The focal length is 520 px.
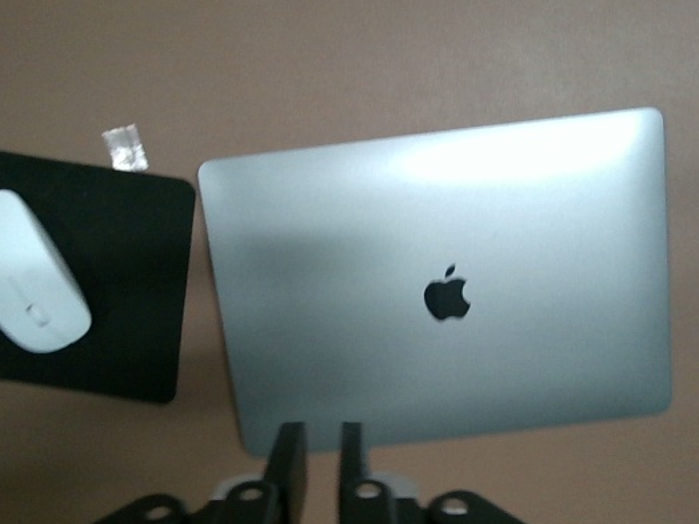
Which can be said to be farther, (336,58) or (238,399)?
(238,399)

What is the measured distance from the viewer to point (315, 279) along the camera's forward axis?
1.142 ft

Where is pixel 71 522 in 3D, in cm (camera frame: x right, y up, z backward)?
(-20.8, -19.4, -38.7)

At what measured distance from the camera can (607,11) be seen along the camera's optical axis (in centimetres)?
32.4

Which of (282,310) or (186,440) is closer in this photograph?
(282,310)

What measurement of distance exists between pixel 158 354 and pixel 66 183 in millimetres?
131

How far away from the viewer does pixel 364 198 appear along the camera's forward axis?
33.9 centimetres

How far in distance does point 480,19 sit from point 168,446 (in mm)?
364

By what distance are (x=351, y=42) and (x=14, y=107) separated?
0.739ft

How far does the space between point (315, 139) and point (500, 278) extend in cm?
15.4

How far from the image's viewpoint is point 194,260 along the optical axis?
0.354 m

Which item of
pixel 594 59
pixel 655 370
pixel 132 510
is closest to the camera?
pixel 132 510

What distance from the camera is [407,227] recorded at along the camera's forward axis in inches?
13.45

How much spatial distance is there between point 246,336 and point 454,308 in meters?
0.143

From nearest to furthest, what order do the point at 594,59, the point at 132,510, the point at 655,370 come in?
the point at 132,510 < the point at 594,59 < the point at 655,370

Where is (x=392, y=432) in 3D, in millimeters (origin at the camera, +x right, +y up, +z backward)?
(31, -121, -366)

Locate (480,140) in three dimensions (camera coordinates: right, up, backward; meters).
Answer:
(0.085, 0.079, -0.333)

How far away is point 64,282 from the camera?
0.337 meters

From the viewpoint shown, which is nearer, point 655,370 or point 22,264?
point 22,264

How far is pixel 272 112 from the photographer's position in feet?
1.107

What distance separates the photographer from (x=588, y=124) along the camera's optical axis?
1.084ft

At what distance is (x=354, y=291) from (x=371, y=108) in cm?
12.1

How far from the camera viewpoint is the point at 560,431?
371 millimetres
